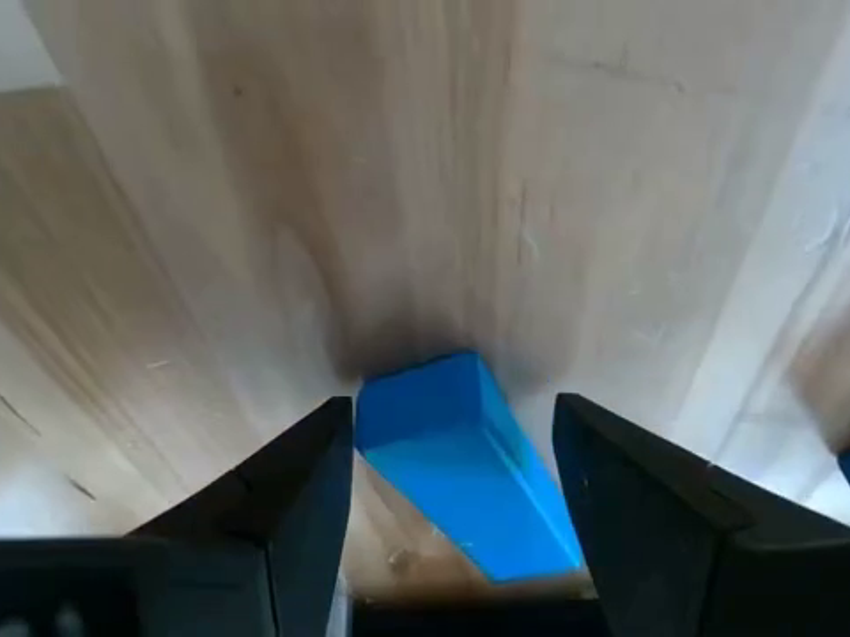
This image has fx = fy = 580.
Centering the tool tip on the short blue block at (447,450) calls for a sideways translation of 0.4 cm to the left.
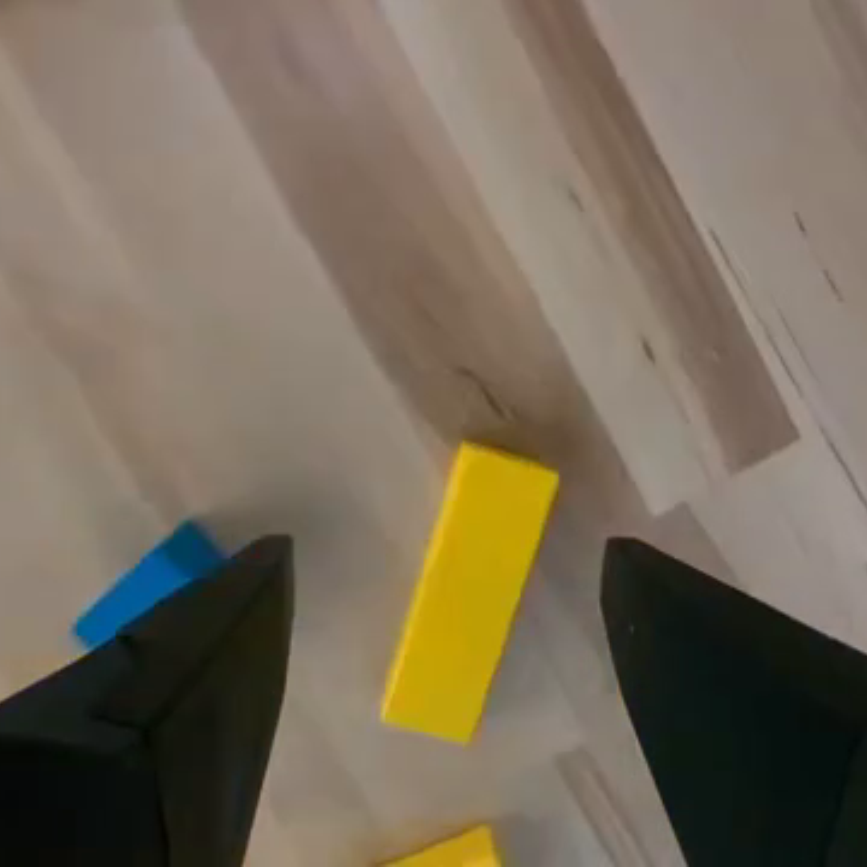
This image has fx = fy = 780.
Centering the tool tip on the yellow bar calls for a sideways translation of 0.9 cm to the right.
